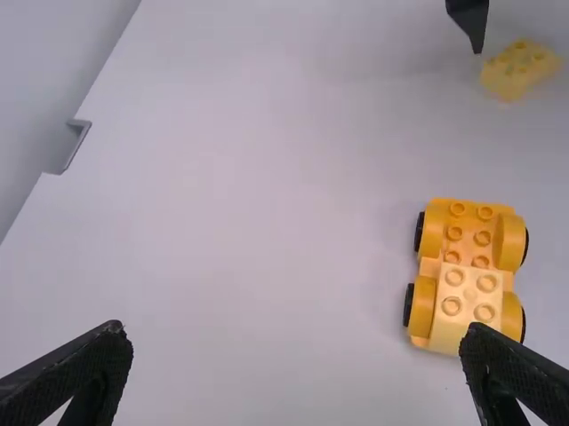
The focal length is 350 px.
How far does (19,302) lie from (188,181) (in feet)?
0.601

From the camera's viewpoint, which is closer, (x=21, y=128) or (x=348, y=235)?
(x=348, y=235)

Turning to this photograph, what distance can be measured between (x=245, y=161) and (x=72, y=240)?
0.175 meters

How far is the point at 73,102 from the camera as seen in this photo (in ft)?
1.298

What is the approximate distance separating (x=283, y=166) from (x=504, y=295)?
0.179 metres

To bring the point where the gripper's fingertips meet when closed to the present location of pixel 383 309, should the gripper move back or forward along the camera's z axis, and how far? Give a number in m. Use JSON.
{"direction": "forward", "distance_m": 0.133}

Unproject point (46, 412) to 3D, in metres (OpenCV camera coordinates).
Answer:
(-0.046, 0.037, 0.065)

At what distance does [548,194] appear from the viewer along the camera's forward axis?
22.9 centimetres

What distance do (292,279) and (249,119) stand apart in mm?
153

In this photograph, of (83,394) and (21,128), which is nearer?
(83,394)

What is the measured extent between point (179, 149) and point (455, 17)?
0.789 feet

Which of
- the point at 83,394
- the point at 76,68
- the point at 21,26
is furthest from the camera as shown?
the point at 76,68

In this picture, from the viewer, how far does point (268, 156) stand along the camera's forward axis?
0.294 m

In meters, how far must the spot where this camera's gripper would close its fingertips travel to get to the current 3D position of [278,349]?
0.150

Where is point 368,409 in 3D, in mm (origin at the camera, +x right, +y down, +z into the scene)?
(46, 117, 208)

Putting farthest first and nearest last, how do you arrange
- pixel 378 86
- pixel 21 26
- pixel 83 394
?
pixel 21 26 > pixel 378 86 > pixel 83 394

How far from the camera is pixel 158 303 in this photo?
26.8cm

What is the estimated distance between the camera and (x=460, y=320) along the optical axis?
181mm

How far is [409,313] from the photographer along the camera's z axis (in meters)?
0.205

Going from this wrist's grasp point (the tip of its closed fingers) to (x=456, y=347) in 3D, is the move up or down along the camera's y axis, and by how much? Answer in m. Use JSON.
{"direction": "down", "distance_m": 0.036}

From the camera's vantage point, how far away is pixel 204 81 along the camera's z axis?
34.8 centimetres

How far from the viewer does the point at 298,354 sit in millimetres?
230

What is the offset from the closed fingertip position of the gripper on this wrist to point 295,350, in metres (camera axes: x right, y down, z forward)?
(0.002, 0.055, 0.137)

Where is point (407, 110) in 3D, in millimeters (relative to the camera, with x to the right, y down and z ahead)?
(93, -85, 278)

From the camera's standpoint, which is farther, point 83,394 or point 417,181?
point 417,181

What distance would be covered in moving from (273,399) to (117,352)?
0.162 meters

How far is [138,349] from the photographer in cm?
25.8
